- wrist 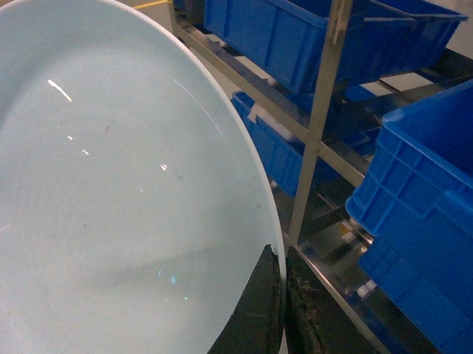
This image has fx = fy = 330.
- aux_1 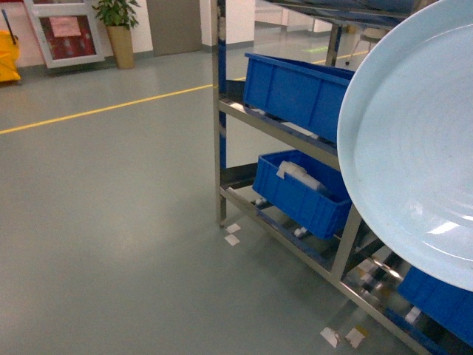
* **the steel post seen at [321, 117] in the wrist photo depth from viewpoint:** 24 inches
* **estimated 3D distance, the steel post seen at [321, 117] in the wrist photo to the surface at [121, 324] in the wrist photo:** 22 inches
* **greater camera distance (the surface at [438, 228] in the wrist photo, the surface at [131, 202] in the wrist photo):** the surface at [438, 228] in the wrist photo
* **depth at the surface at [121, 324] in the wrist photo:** 5 inches
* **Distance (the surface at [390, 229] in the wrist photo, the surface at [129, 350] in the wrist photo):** 15 inches
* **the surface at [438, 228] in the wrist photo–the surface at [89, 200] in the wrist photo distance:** 15 inches
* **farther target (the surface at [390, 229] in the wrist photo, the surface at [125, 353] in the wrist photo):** the surface at [390, 229] in the wrist photo
